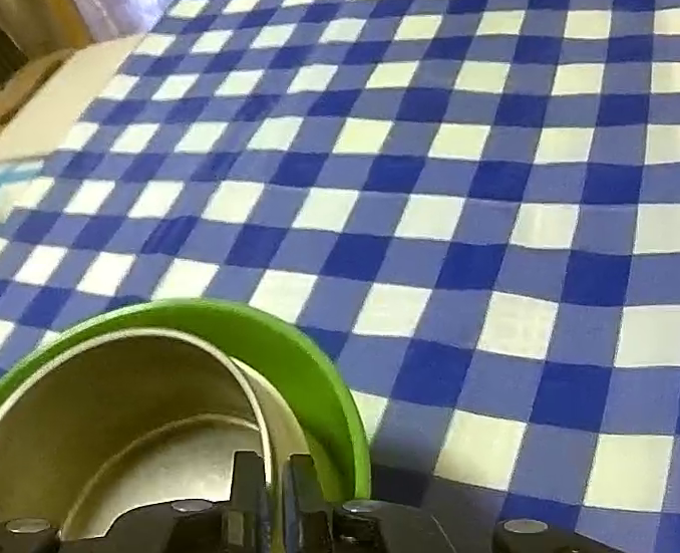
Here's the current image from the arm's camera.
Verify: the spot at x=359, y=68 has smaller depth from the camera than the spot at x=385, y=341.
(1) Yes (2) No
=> 2
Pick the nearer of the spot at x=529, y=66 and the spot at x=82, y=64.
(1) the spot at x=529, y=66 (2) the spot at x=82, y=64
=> 1
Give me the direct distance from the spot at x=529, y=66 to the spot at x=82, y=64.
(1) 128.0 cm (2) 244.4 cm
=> 1
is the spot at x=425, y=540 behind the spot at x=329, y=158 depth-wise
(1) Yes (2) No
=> 2
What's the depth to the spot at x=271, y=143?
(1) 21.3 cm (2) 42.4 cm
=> 2
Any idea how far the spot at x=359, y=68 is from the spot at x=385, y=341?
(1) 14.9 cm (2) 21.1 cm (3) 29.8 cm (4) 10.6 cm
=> 2
